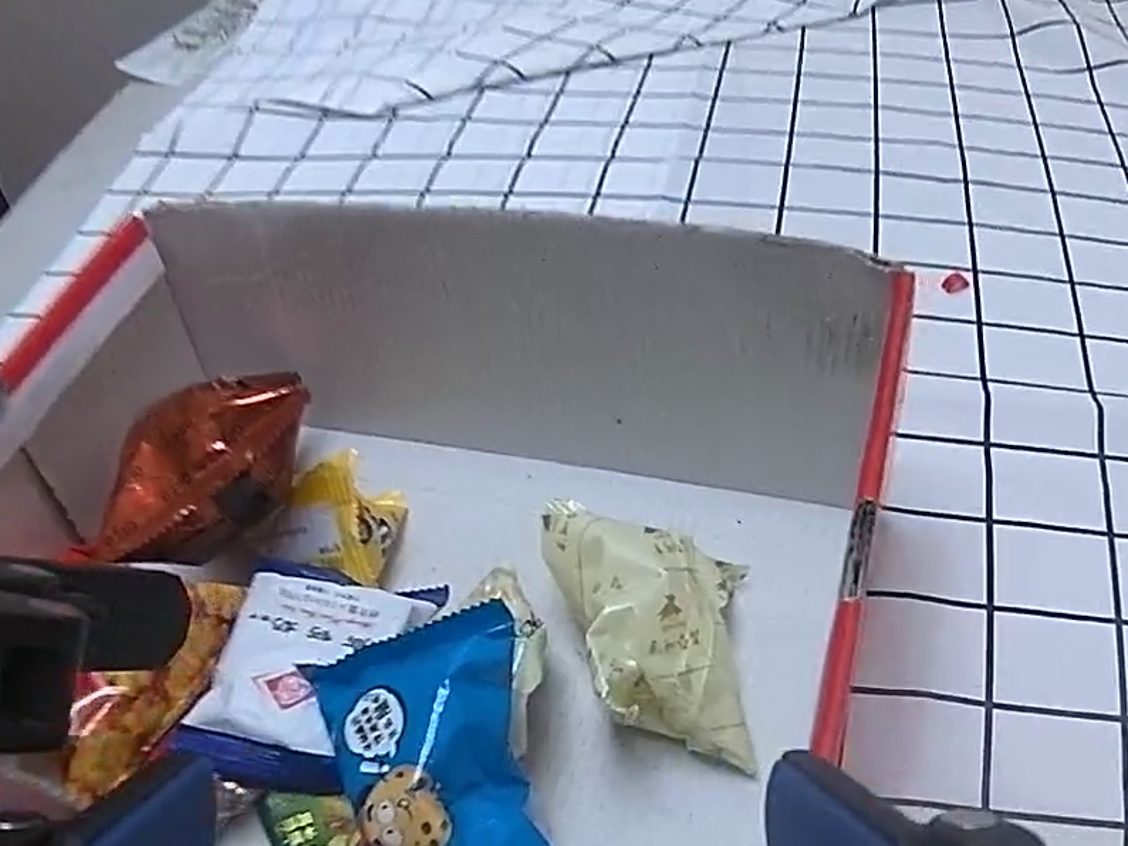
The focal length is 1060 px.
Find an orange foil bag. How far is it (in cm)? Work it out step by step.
Pixel: (205, 467)
Opposite edges: (126, 442), (287, 497)
Size in the image = √((287 − 126)² + (497 − 442)²) = 170 px
True size ≈ 5.7 cm
Distance = focal length × true size / size in the image = 1060 × 5.7 / 170 = 35.5 cm
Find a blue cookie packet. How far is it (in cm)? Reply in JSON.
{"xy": [418, 710], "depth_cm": 27.1}
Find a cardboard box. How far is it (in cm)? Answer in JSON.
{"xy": [702, 383], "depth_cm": 34.6}
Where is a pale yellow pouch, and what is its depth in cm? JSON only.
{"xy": [647, 602], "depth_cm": 29.1}
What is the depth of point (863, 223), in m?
0.474
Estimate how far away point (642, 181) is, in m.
0.524
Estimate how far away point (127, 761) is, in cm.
29.6
